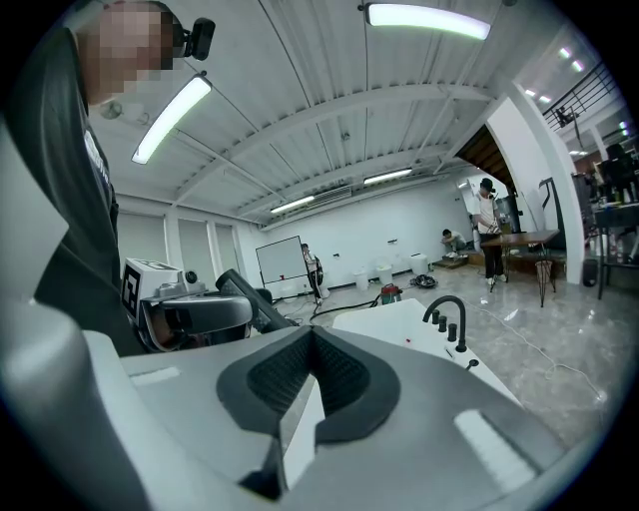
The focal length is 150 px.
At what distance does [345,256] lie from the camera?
461.2 centimetres

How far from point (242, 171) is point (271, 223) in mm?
2927

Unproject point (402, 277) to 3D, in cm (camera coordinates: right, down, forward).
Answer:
(236.5, 74.6, 377.9)

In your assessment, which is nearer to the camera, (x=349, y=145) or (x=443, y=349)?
(x=443, y=349)

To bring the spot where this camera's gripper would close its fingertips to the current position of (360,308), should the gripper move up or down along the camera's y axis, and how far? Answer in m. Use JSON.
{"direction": "down", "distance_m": 1.110}

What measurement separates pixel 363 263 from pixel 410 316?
3.512m

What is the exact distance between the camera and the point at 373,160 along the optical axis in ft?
9.618

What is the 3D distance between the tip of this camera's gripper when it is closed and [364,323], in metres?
1.413

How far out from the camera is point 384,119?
1.798m

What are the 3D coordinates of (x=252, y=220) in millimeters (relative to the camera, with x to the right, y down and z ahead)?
(-1984, -946, 4348)

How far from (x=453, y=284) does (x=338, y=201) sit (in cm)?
355.1

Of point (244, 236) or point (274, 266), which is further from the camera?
point (244, 236)

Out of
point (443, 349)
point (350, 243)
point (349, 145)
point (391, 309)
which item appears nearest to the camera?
point (443, 349)

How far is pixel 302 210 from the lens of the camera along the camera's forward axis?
184.25 inches

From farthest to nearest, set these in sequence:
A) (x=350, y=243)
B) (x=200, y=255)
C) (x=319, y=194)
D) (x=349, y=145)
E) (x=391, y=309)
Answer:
1. (x=350, y=243)
2. (x=319, y=194)
3. (x=200, y=255)
4. (x=349, y=145)
5. (x=391, y=309)

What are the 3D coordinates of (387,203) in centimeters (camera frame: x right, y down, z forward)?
(218.0, -147.2, 425.9)

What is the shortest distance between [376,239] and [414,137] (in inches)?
112.69

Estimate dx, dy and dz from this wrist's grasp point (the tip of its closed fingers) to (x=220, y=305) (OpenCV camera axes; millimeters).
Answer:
(-74, -7, 2)

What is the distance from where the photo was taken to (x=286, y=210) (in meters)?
4.698

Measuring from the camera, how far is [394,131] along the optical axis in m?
2.089

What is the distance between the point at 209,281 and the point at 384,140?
183.97 inches

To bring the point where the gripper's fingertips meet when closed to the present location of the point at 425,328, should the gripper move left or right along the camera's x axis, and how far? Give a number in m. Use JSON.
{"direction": "right", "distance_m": 0.717}

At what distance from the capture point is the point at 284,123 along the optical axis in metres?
1.543

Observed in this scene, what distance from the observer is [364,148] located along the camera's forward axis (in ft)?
8.335

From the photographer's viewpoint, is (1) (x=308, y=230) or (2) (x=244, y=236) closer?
(2) (x=244, y=236)

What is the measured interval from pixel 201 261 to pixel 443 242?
645.1cm

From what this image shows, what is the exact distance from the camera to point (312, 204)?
4.304m
